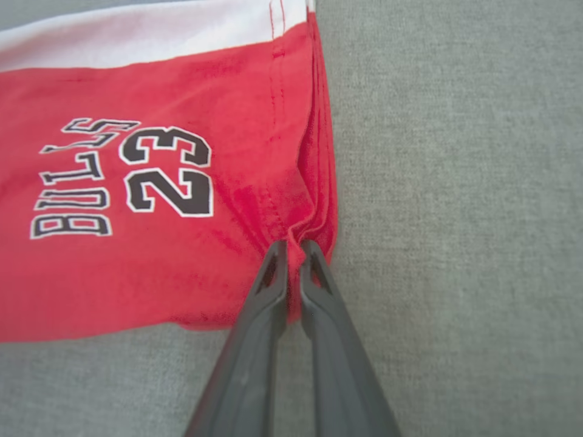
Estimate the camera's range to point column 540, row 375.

7.9 centimeters

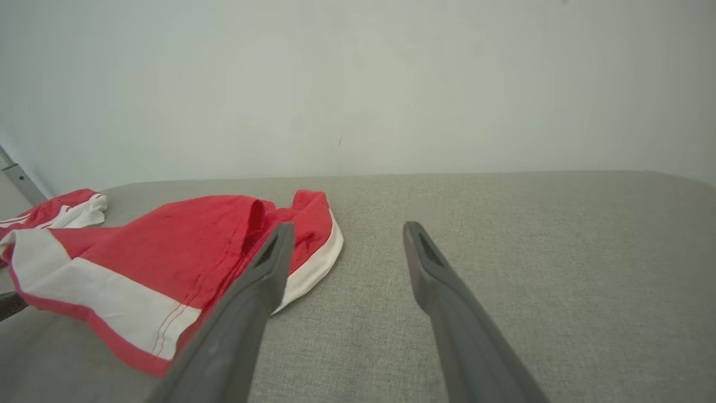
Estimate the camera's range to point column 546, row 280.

20.6 centimeters

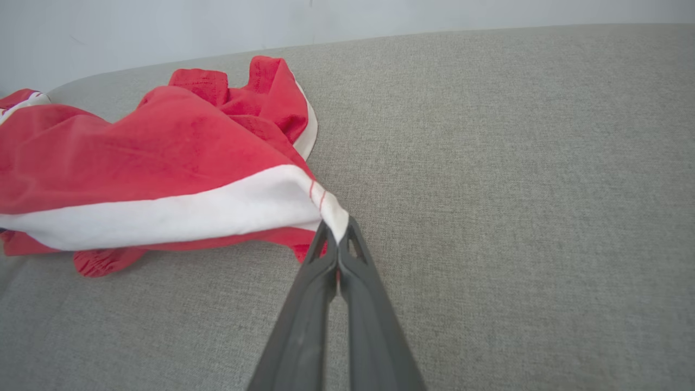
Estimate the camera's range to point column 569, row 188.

14.7 centimeters

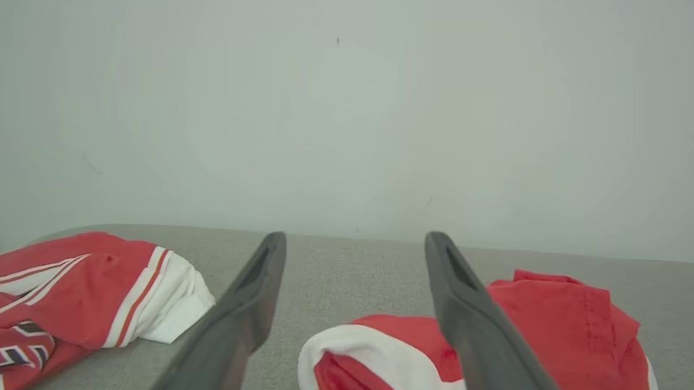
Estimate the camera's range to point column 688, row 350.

30.5 centimeters

